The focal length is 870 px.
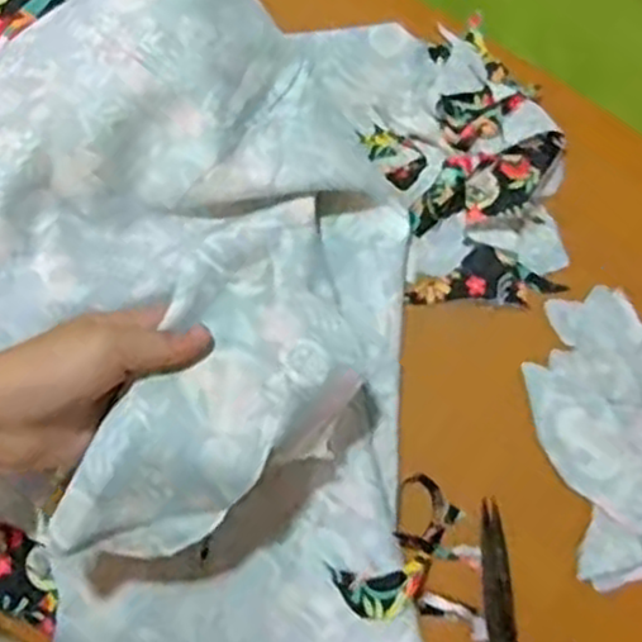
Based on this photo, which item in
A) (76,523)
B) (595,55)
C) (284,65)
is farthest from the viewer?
(595,55)

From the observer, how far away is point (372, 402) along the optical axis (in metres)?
0.55

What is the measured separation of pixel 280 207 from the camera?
21.25 inches

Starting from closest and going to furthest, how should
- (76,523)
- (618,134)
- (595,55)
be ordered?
(76,523), (618,134), (595,55)

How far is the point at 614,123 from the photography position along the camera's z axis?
675mm

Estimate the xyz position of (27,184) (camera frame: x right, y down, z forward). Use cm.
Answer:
(-17.0, -7.9, 48.8)

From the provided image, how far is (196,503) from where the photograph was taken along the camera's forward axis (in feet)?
1.42

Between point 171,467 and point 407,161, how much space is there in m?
0.28

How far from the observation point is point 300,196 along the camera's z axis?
53.6 centimetres

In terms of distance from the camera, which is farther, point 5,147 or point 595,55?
point 595,55

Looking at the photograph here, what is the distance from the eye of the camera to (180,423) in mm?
419

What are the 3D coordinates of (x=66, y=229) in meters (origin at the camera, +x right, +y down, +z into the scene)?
(-0.155, -0.056, 0.518)

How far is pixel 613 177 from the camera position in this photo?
67.3cm

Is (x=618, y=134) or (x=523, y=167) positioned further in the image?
(x=618, y=134)

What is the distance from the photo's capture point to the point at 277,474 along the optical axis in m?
0.53

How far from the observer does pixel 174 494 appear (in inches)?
16.92

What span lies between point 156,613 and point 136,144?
267mm

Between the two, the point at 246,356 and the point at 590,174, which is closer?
the point at 246,356

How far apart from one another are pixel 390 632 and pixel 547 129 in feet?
1.08

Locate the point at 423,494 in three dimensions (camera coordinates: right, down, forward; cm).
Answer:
(6.2, 10.3, 55.3)

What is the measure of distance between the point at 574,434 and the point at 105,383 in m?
0.31

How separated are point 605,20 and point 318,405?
68.5 centimetres

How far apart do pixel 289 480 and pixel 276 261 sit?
0.425 feet
